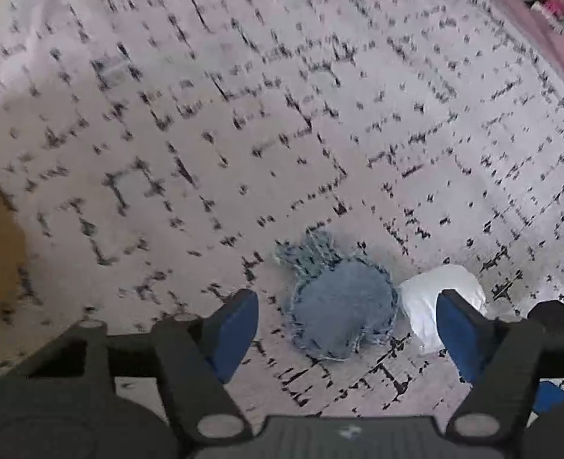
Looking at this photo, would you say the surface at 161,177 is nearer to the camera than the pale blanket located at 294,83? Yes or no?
Yes
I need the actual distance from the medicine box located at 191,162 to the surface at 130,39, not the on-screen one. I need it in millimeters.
Not in this picture
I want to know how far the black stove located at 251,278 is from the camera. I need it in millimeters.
Not in view
